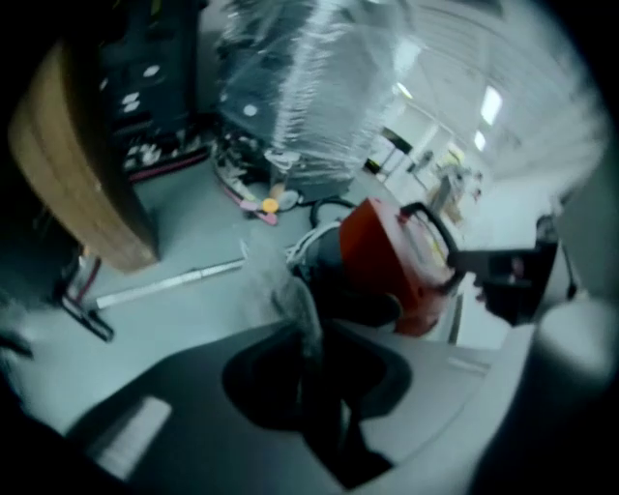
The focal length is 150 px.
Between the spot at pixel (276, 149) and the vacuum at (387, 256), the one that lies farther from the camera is the spot at pixel (276, 149).
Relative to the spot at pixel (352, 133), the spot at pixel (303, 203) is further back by 10 in.
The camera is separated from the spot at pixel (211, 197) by 22 in.
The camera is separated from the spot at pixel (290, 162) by 19 in.
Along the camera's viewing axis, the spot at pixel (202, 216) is 20 in out.
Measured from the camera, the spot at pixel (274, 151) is 17 in away.
